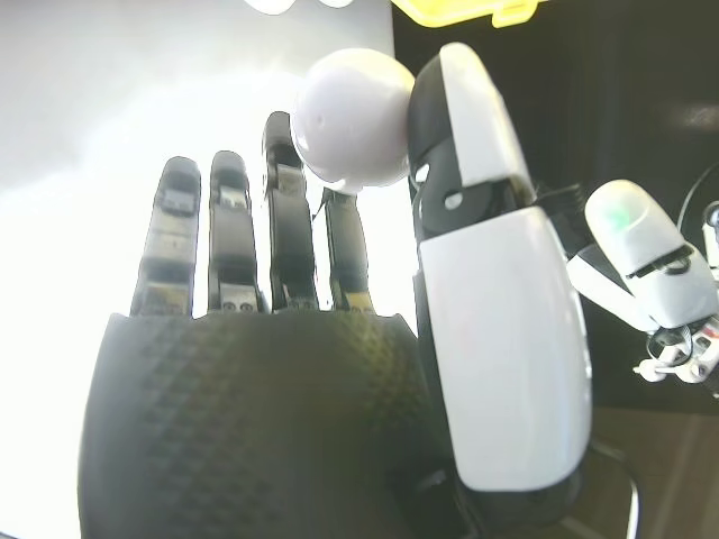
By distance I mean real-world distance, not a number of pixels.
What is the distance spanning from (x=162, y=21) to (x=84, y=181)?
151mm

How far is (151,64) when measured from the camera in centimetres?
29.3

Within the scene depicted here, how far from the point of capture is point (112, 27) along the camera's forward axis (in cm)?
26.8

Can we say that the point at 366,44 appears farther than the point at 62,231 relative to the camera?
Yes

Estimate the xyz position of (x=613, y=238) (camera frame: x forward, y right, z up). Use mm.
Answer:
(220, 158, 26)

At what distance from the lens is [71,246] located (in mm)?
278

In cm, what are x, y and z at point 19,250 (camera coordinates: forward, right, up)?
(25.8, -26.1, 2.2)

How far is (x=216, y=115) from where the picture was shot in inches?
13.14

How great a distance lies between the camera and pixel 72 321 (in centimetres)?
28.7

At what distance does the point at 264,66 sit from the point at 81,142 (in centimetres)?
18.4

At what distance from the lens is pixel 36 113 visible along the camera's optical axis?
247mm

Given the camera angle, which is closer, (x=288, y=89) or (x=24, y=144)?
(x=24, y=144)

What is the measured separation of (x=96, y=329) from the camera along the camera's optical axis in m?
0.30

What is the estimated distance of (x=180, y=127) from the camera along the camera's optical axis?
316 millimetres

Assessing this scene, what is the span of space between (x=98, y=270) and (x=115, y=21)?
0.20m

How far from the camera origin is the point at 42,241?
26.6 cm

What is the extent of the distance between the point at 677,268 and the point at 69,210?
43.4 cm

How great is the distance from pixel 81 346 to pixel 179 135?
203mm

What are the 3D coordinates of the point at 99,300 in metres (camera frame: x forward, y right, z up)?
(0.297, -0.225, -0.018)

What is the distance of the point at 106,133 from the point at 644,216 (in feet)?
1.29
